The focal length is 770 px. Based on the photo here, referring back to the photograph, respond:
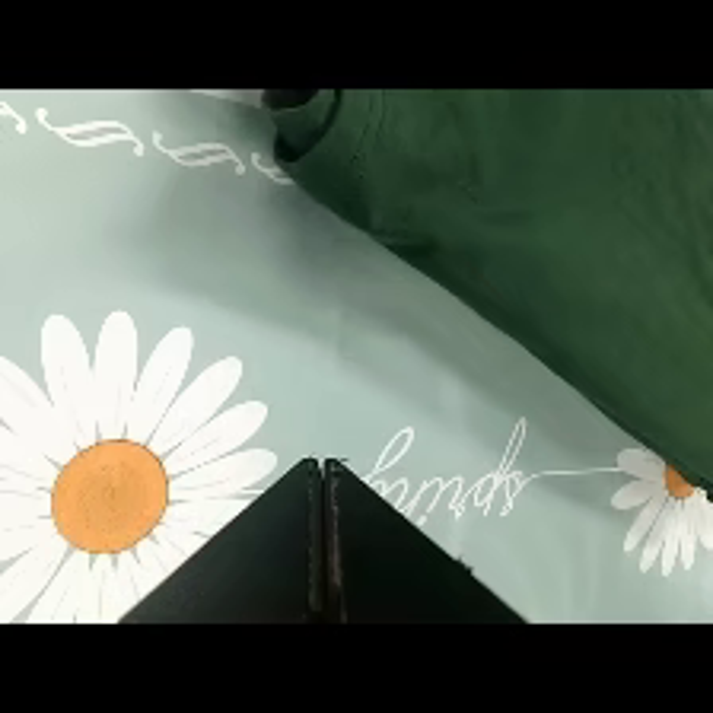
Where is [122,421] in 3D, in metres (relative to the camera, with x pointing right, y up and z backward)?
(-0.068, -0.017, -0.247)

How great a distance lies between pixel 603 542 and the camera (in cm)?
38.7

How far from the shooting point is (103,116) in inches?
9.16

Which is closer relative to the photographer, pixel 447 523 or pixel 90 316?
pixel 90 316

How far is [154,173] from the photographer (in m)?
0.243

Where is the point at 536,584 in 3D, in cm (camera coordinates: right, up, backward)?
(9.7, -10.3, -36.5)

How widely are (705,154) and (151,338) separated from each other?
0.980 feet

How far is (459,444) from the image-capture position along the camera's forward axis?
0.327 metres

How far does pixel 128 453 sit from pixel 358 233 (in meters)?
0.115

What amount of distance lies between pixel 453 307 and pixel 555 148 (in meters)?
0.087

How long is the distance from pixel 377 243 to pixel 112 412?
117mm

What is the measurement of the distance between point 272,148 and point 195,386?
8.6cm

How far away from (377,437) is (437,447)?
0.032 meters

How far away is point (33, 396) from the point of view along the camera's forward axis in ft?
0.760

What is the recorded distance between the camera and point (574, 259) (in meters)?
0.343

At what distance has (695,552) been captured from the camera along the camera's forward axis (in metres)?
0.434

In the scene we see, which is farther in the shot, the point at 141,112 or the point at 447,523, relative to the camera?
the point at 447,523

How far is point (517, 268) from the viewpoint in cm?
32.6

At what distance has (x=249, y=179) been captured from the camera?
0.856 feet

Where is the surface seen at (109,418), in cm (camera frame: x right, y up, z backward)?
(-7.1, -1.6, -24.5)
